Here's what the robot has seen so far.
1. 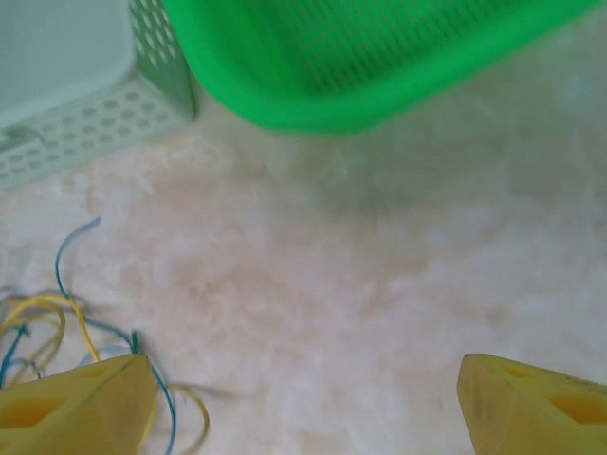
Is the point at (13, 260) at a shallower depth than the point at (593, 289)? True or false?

False

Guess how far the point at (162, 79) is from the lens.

22 centimeters

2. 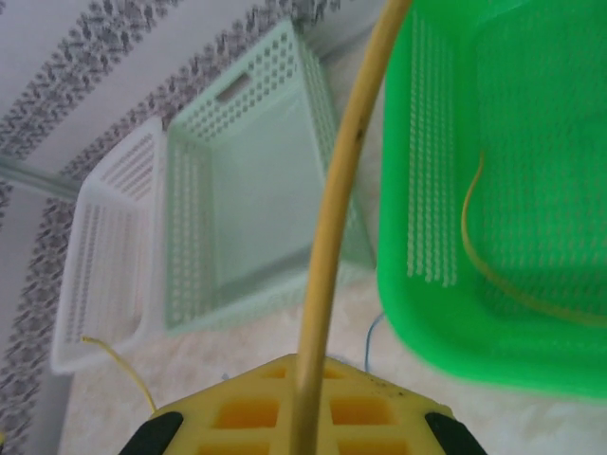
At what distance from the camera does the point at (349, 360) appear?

37 centimeters

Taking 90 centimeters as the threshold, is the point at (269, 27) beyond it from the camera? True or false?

False

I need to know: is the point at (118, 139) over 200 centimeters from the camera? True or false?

False

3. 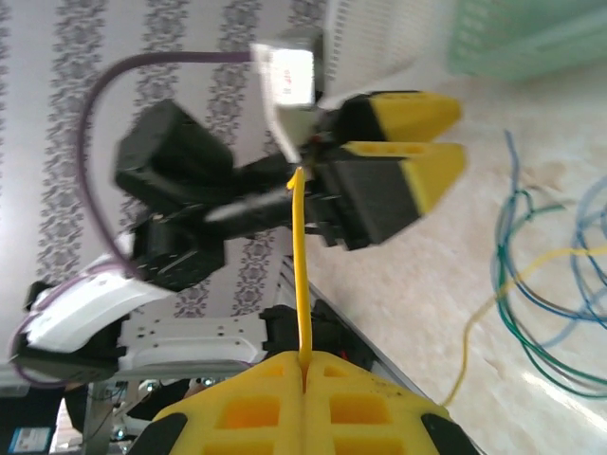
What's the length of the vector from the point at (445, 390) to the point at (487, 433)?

6 centimeters

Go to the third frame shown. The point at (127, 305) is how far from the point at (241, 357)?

22 centimeters

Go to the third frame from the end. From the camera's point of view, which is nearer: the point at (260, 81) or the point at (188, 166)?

The point at (260, 81)

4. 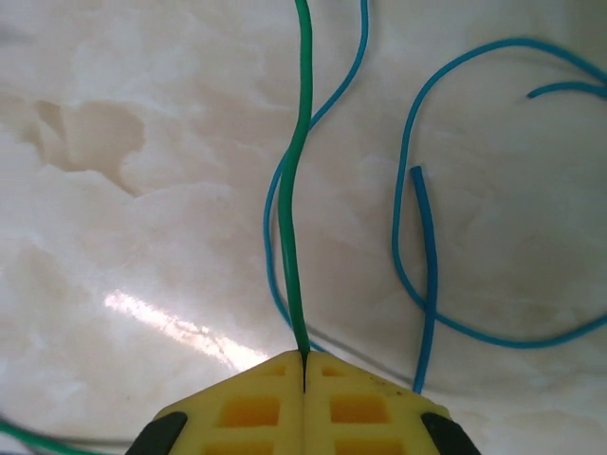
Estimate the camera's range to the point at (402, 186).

11 centimeters

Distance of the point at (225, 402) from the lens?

7 centimeters

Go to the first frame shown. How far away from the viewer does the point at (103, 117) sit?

23 centimeters

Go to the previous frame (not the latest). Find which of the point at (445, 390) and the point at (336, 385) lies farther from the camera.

The point at (445, 390)

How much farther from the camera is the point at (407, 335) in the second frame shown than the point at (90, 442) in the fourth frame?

10 centimeters

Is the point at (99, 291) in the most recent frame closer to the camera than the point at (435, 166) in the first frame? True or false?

True

